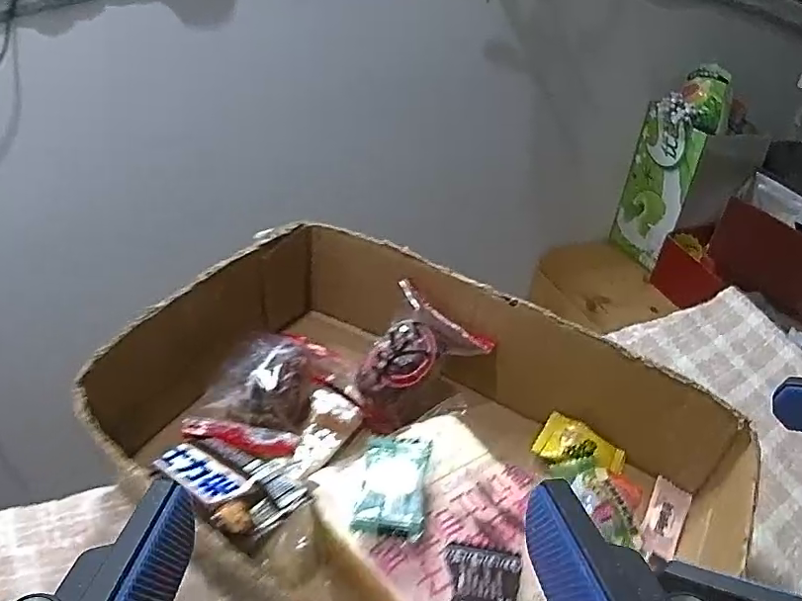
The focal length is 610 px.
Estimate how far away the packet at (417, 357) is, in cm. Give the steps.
Actual size ~ 6.2 cm
Edge pixels: (370, 425), (446, 317)
Size in the image = sqrt((446 - 370)**2 + (425 - 317)**2) = 132 px
Distance = focal length * actual size / size in the image = 610 * 6.2 / 132 = 28.7 cm
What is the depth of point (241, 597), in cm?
22.2
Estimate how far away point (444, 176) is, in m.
0.70
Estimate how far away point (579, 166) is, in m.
0.78
